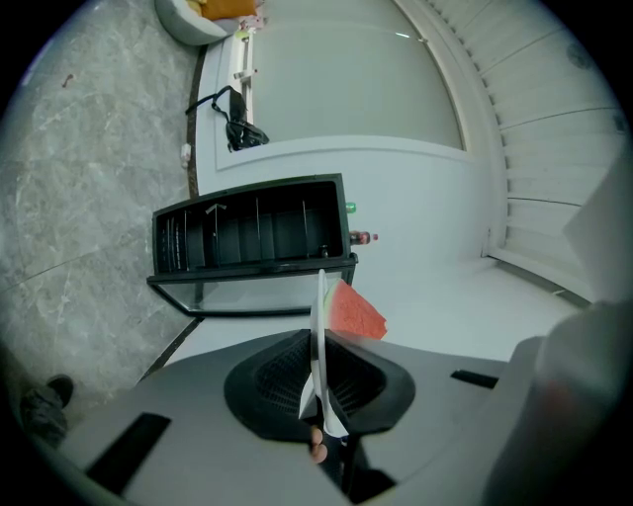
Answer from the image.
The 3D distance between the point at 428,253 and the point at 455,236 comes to 34.1 cm.
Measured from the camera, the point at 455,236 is 99.5 cm away.
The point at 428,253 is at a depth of 100.0 cm.
